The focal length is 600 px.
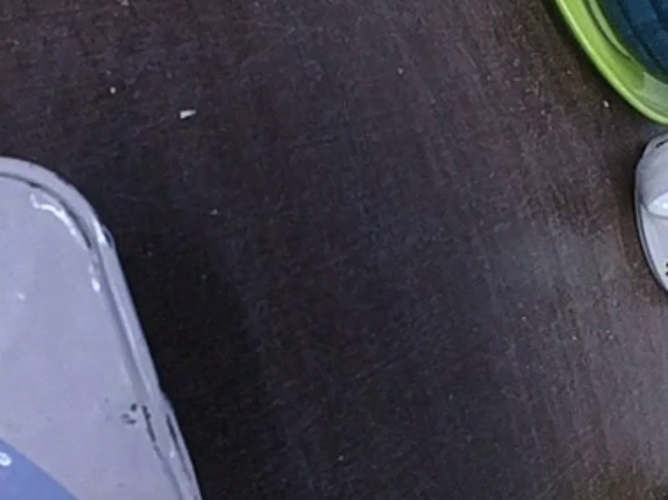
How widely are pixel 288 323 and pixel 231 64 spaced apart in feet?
0.25

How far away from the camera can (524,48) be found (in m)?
0.23

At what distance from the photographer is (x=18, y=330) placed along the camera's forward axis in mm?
77

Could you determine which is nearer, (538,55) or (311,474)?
(311,474)

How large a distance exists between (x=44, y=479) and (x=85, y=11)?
0.415 ft

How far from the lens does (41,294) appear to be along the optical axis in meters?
0.08

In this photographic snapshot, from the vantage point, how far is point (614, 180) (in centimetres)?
25.2

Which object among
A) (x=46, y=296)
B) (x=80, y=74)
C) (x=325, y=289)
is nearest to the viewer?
(x=46, y=296)

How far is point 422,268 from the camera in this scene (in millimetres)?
189

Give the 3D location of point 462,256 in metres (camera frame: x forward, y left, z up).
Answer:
(0.199, -0.043, -0.002)

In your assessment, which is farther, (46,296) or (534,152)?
(534,152)

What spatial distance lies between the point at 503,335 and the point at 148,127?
0.14 metres

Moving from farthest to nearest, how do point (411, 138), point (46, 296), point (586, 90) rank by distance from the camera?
point (586, 90)
point (411, 138)
point (46, 296)

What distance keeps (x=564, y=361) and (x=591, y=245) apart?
0.169 ft

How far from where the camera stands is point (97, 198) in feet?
0.47

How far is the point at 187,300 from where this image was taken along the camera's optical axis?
0.495ft

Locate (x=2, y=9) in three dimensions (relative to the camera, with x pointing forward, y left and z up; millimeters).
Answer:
(135, 88, 66)

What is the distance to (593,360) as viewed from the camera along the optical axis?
0.23m

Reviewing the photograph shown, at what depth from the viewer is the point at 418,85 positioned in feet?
0.66

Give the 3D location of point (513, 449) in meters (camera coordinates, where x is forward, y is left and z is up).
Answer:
(0.200, -0.065, -0.071)

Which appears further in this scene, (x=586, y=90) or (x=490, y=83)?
(x=586, y=90)

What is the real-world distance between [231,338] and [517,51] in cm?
16.6

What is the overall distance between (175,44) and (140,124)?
27 millimetres
